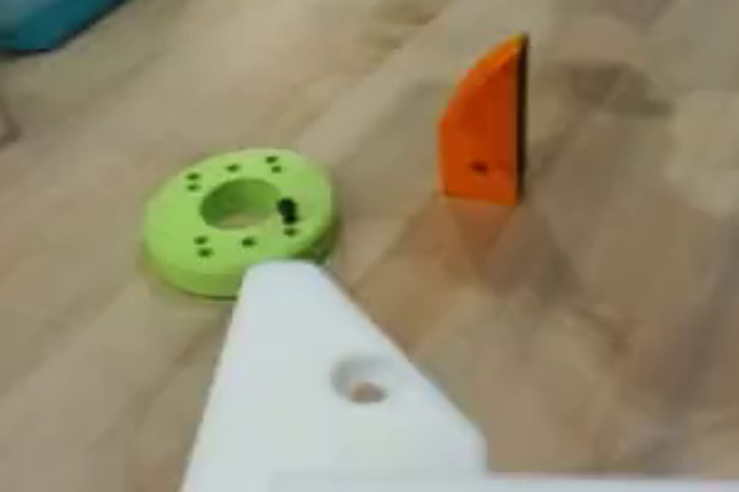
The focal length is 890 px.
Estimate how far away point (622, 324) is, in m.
0.382
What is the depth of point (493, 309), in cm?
38.9
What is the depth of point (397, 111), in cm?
51.3
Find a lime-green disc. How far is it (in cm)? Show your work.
Location: (238, 214)
Edge pixels: (149, 259), (328, 180)
Size in pixels = √((328 - 149)² + (259 - 180)²) = 196 px
Actual size ≈ 8.8 cm
Depth = focal length · actual size / size in pixels = 890 · 8.8 / 196 = 40.0 cm
